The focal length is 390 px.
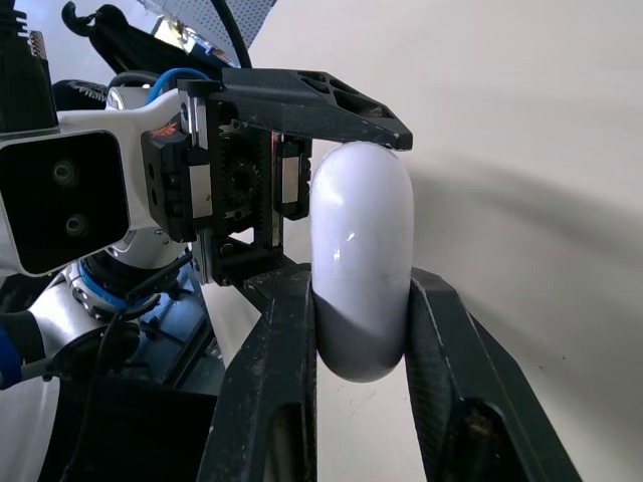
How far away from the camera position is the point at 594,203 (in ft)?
0.517

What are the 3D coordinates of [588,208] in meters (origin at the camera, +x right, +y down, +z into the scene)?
(0.108, -0.014, 0.159)

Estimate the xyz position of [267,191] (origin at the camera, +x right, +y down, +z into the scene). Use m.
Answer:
(-0.021, -0.020, 0.152)

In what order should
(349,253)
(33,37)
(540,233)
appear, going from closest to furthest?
(349,253) < (33,37) < (540,233)

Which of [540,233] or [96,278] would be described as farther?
[96,278]

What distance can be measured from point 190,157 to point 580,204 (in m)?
0.155

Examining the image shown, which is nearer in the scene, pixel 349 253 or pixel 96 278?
pixel 349 253

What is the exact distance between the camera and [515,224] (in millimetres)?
179

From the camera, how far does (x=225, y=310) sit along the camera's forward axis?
1.179ft

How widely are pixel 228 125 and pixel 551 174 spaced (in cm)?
14.1

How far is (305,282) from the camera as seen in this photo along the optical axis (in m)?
0.082

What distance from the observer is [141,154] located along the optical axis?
15.4 centimetres

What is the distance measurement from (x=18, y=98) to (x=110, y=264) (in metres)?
0.170

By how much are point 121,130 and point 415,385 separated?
13.9cm

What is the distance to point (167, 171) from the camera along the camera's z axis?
13.4 centimetres

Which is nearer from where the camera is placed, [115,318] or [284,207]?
[284,207]

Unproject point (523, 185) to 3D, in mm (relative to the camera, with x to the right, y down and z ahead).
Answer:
(94, -27, 183)

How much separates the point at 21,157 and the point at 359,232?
0.112 metres

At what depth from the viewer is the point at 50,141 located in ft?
0.409

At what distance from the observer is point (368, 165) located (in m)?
0.075

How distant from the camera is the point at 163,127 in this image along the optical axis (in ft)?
0.516

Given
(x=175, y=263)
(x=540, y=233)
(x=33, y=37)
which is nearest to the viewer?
(x=33, y=37)
